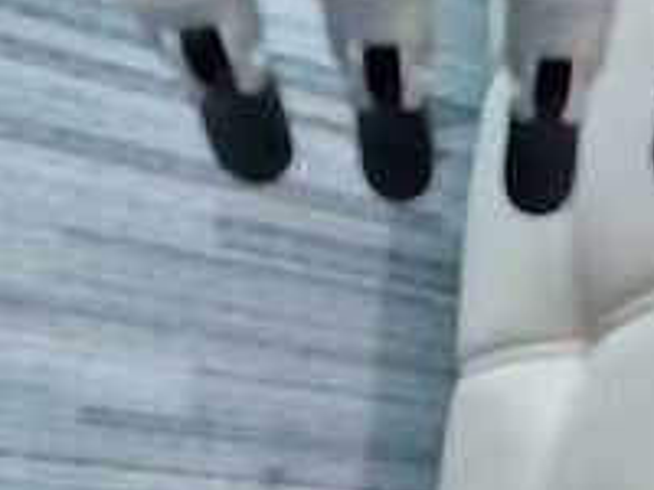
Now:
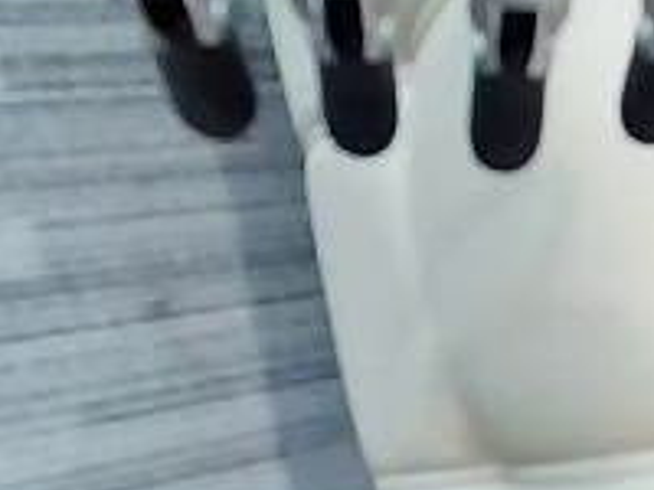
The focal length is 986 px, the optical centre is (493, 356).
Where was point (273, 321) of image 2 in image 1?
out of view
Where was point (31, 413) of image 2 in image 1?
out of view
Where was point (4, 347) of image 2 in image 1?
[127, 473]
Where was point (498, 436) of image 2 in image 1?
out of view
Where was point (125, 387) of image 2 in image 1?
out of view
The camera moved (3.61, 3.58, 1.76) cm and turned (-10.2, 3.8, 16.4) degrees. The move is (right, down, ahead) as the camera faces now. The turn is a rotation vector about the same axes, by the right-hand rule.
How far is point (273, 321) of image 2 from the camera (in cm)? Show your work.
In image 1: out of view, so can't triangulate
Depth by eye ≈ 63.3 cm
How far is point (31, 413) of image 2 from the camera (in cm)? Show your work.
In image 1: out of view, so can't triangulate
Depth by eye ≈ 56.6 cm
